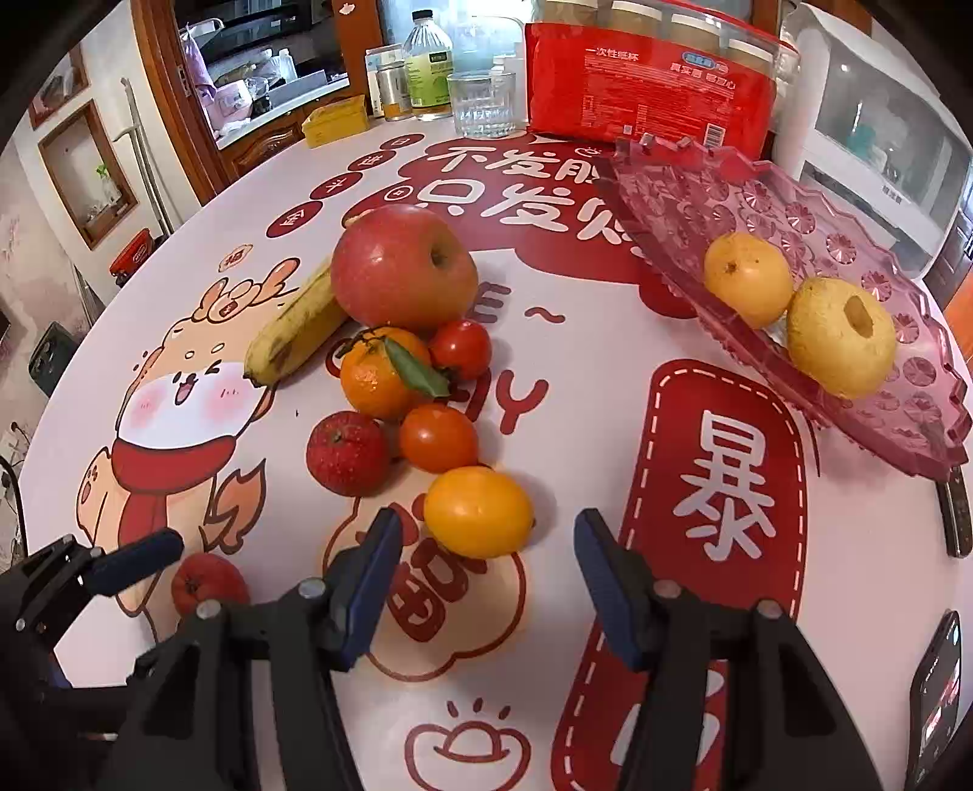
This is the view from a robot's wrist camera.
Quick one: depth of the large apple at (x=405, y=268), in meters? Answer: 0.142 meters
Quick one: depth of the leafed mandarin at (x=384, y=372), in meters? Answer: 0.140 meters
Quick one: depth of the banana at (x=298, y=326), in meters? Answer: 0.164 meters
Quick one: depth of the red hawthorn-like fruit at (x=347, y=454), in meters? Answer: 0.129 meters
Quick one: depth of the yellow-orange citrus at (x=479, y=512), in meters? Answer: 0.115 meters
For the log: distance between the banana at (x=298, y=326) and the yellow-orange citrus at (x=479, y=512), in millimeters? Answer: 129 millimeters
